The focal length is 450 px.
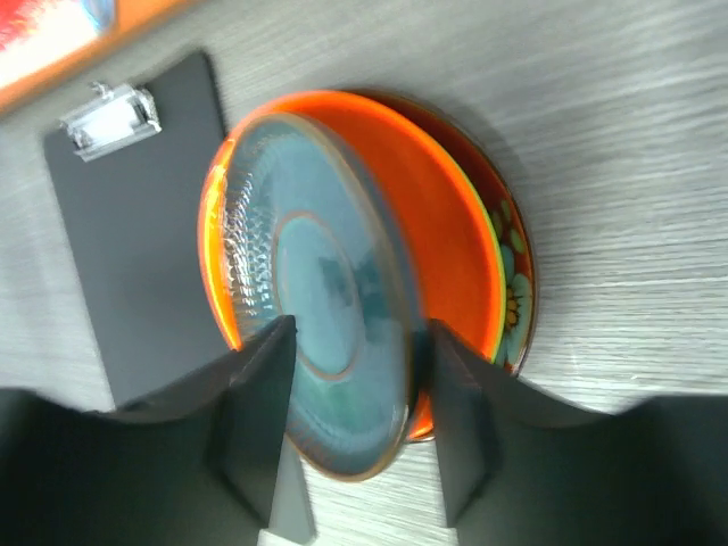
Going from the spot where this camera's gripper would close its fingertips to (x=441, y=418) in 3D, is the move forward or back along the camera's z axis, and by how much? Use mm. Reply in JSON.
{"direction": "back", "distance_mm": 48}

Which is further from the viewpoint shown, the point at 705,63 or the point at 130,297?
the point at 130,297

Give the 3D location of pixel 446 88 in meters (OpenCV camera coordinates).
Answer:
(0.032, -0.072, 0.174)

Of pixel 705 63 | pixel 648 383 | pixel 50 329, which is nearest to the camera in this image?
pixel 705 63

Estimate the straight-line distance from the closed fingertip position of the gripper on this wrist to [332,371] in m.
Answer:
0.018

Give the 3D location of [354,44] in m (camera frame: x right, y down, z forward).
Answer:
(-0.005, -0.098, 0.191)

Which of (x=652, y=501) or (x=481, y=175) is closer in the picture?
(x=652, y=501)

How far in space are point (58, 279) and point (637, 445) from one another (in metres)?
0.466

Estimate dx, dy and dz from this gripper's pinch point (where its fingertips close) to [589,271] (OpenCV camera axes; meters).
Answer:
(0.085, -0.018, 0.013)

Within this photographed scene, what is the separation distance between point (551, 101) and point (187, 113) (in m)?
0.198

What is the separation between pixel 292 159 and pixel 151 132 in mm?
175

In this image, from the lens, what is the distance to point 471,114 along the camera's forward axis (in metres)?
0.171

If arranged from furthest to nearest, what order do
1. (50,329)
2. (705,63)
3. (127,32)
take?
(50,329)
(127,32)
(705,63)

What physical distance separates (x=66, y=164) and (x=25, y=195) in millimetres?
86

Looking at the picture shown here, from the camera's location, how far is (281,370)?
118 millimetres

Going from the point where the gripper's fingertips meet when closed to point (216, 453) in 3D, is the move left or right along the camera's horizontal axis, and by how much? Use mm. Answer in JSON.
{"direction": "left", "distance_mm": 20}

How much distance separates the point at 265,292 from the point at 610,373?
0.448ft

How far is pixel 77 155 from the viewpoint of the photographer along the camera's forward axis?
32.9 centimetres

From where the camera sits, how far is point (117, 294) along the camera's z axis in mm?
344

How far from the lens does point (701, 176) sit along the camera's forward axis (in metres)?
0.138

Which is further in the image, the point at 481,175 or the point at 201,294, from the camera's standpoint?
the point at 201,294

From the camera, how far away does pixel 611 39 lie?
0.143m

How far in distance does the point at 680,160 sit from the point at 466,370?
0.350 ft

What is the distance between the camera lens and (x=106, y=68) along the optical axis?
28.7 centimetres

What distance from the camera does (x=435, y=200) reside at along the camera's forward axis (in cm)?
14.0

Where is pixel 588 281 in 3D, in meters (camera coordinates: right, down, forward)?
(0.082, 0.003, 0.163)

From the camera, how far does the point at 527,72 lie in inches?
6.21
